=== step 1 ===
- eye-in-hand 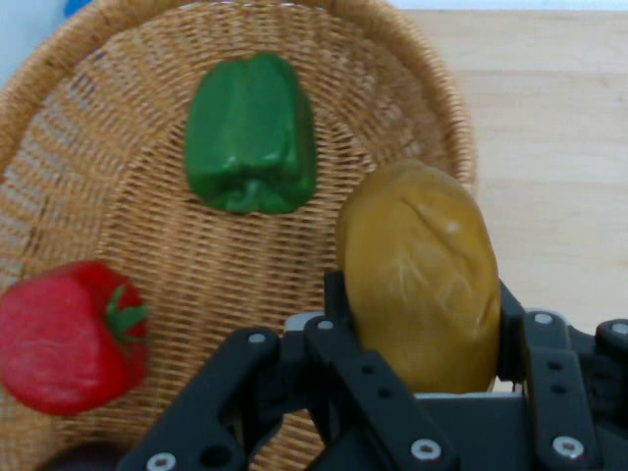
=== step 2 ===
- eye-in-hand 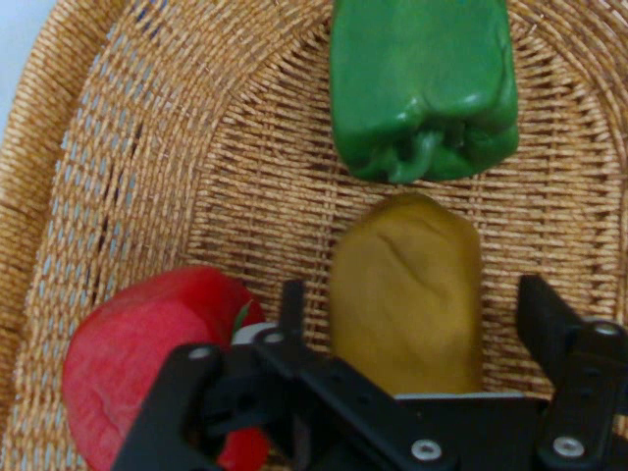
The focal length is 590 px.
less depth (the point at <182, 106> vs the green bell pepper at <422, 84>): The green bell pepper at <422, 84>
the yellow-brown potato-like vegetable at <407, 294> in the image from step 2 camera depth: 197 mm
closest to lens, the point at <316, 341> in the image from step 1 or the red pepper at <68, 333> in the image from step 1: The point at <316, 341> in the image from step 1
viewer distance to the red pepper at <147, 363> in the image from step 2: 186 mm
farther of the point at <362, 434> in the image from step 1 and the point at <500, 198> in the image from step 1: The point at <500, 198> in the image from step 1
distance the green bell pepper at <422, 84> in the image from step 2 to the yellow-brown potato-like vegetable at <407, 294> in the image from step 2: 69 mm
